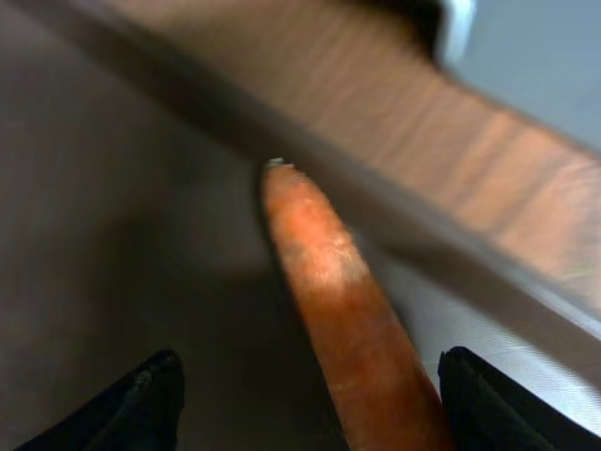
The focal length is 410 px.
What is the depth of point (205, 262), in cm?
12.3
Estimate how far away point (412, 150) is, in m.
0.122
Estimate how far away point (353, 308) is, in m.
0.096
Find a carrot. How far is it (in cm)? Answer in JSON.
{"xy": [386, 399], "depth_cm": 8.6}
